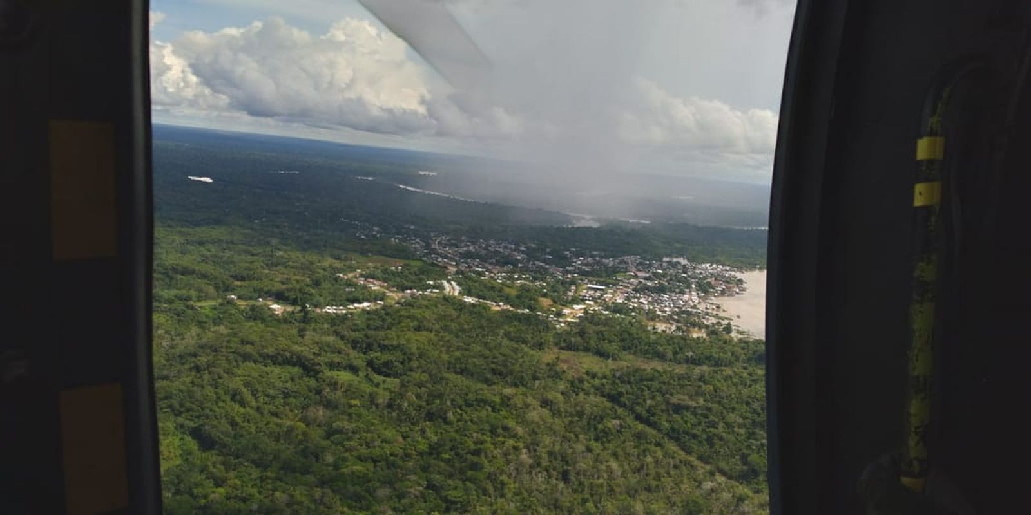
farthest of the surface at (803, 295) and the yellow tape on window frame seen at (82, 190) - The surface at (803, 295).
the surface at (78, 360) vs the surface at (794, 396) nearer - The surface at (78, 360).
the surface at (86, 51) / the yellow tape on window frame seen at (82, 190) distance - 5.8 inches.
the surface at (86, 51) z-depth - 29.8 inches.
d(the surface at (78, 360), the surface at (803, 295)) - 33.9 inches.
